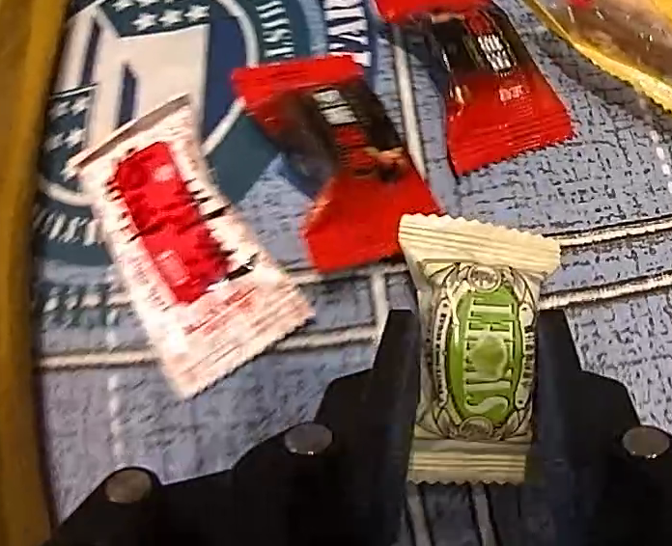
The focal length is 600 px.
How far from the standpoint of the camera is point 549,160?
5.85 inches

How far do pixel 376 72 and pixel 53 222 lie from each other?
0.339 feet

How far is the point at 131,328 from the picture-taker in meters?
0.147

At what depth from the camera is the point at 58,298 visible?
151 millimetres

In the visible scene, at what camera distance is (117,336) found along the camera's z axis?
0.147 metres

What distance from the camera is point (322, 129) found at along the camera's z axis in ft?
0.444

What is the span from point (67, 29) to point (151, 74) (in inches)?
1.79

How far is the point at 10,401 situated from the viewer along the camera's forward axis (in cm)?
12.6

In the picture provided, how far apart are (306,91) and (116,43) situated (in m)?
0.080

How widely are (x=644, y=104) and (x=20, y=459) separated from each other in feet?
0.635

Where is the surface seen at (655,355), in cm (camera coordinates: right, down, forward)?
(7.7, 2.3, 13.1)

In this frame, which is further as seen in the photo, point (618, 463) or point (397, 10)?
point (397, 10)

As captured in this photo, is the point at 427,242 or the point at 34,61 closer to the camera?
the point at 427,242

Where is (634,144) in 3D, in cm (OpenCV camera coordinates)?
(8.3, -3.5, 14.7)

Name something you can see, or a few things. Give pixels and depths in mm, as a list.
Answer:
- white-and-red packet (189, 245): 140 mm

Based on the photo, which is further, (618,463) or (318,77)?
(318,77)

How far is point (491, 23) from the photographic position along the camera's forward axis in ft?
0.488

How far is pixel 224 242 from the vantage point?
0.139 m
